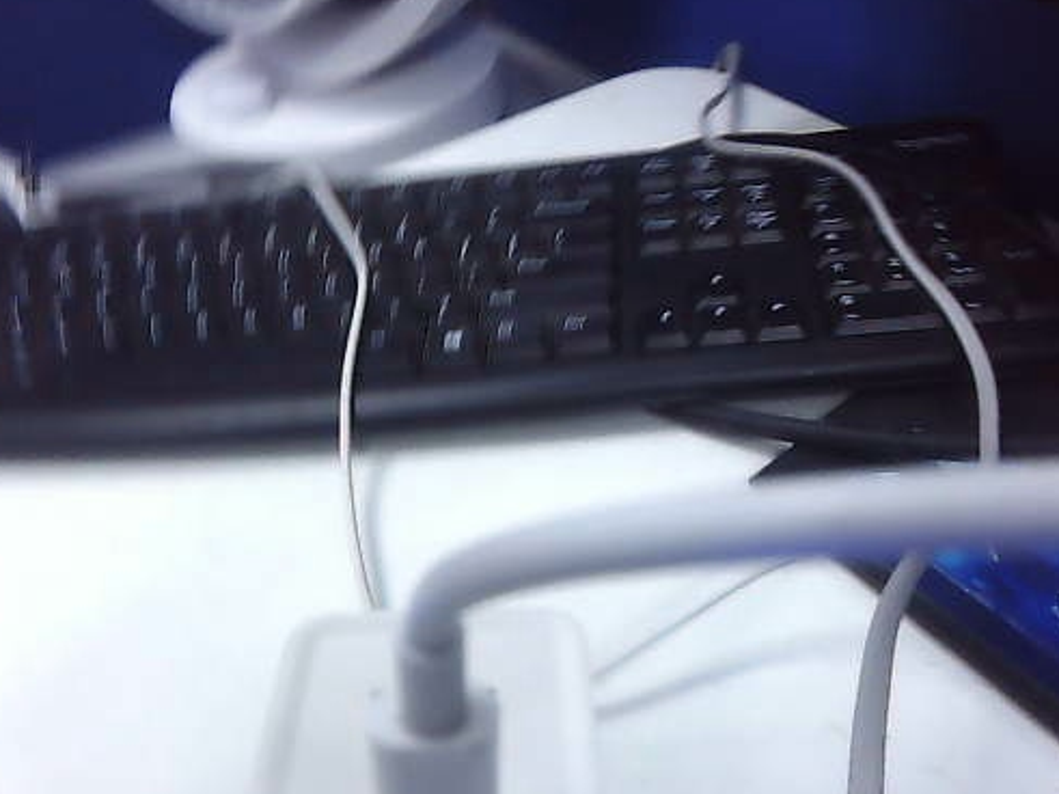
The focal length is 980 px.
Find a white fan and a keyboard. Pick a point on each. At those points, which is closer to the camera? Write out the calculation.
White fan: at (354, 76), depth ~ 54.9 cm
Keyboard: at (680, 275), depth ~ 35.4 cm
Compare the depths: 35.4 < 54.9
Closer: keyboard
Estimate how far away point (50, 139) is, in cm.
62.6
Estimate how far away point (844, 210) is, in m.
0.365
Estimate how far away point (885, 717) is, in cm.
25.5
